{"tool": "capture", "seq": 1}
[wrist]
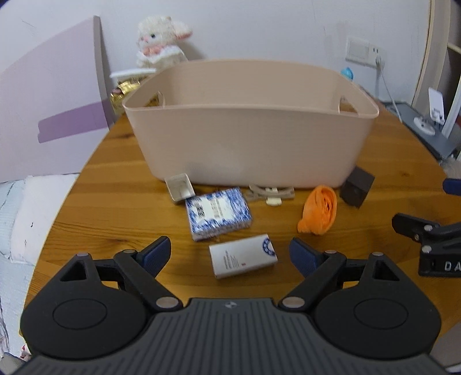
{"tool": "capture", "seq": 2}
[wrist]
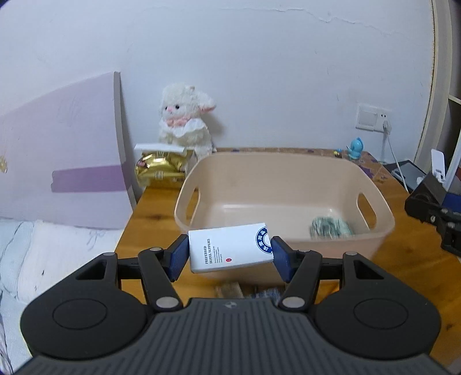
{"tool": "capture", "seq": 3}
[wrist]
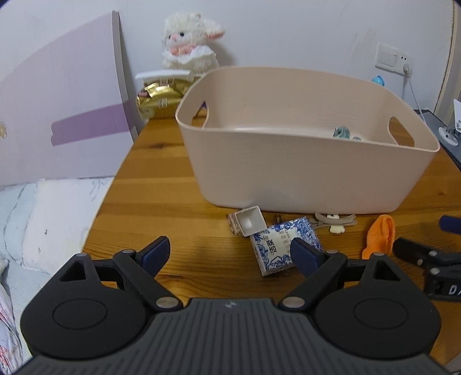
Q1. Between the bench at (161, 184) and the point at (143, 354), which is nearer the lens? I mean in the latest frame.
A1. the point at (143, 354)

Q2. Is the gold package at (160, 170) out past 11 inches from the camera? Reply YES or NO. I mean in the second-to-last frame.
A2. YES

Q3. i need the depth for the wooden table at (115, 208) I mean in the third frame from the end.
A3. 10.2 inches

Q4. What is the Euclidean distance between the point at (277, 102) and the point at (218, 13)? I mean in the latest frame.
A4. 14.2 inches

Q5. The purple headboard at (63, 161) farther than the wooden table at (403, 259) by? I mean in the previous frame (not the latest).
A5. 11.5 inches

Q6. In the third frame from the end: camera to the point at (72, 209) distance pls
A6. 10.0 inches

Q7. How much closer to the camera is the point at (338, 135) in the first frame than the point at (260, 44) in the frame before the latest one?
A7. 12.6 inches

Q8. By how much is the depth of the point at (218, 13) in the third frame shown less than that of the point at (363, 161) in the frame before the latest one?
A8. 7.5 inches

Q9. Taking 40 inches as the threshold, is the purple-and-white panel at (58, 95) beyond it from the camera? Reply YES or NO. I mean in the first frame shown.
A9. NO

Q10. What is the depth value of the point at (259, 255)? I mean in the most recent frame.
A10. 7.7 inches

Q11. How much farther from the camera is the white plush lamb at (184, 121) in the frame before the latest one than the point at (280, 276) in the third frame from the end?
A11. 13.3 inches

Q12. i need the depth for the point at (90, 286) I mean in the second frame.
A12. 2.3 inches

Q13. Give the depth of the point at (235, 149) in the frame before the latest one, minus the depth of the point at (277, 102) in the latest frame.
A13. 13.9 inches

